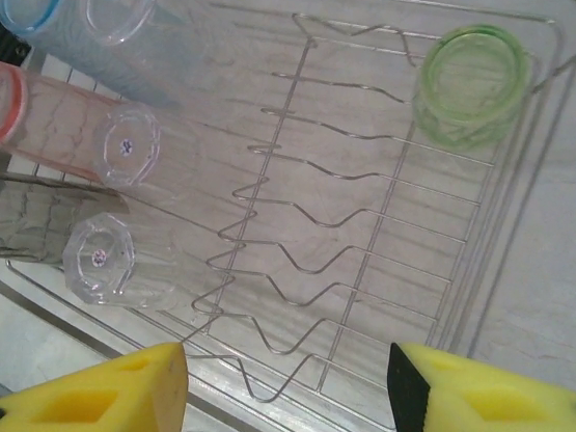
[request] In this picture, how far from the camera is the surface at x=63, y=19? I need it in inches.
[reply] approx. 10.9 in
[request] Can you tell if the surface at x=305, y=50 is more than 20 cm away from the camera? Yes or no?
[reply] yes
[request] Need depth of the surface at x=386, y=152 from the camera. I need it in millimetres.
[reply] approx. 345 mm
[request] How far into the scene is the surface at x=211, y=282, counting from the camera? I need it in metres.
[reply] approx. 0.390 m
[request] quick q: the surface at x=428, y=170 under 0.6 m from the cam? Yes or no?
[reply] yes
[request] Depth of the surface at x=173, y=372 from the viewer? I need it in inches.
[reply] approx. 3.3 in
